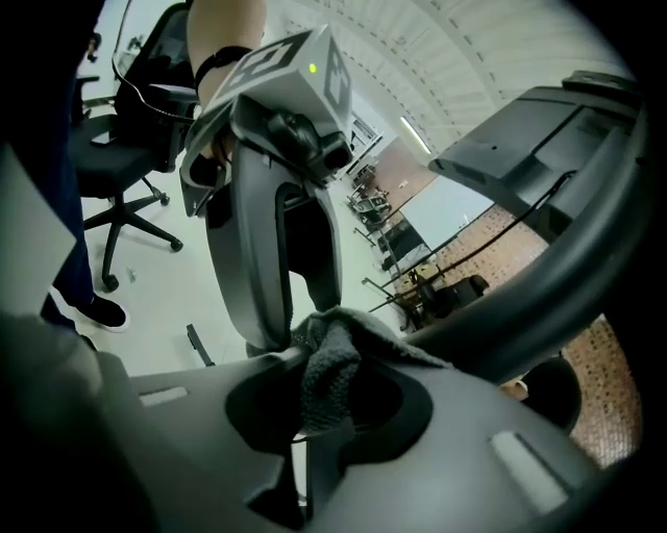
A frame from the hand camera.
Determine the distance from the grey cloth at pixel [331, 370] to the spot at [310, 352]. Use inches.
0.8 inches
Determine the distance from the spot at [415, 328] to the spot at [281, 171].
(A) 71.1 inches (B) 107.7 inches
B
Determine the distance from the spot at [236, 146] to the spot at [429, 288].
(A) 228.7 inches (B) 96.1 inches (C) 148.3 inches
B
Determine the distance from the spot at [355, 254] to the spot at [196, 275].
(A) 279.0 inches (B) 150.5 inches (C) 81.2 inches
C
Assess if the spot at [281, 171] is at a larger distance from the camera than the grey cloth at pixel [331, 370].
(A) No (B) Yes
B
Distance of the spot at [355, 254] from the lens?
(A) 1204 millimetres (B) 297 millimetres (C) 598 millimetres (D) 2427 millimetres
D
